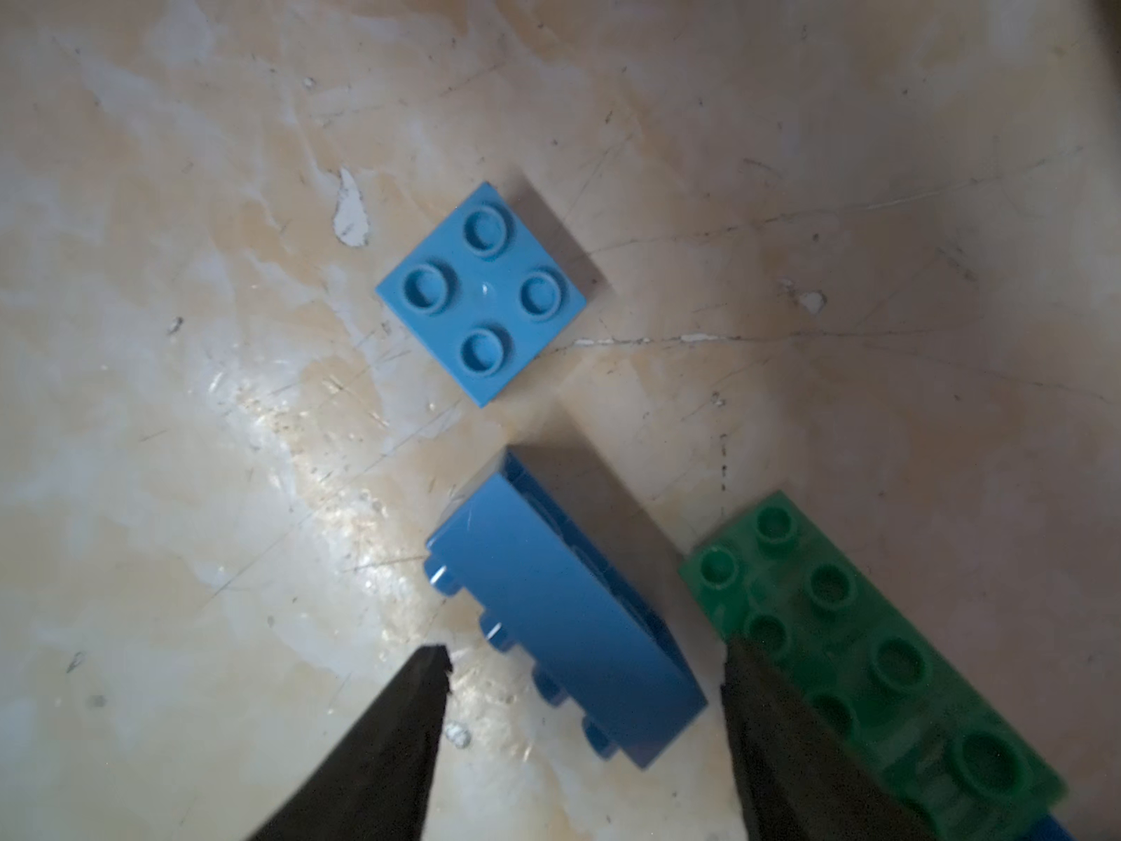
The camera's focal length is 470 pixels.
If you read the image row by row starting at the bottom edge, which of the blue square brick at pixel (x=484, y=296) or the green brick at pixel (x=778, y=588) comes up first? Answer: the green brick
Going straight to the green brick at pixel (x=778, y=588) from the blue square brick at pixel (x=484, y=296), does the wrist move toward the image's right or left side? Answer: right
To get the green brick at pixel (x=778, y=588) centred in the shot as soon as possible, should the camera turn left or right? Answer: right
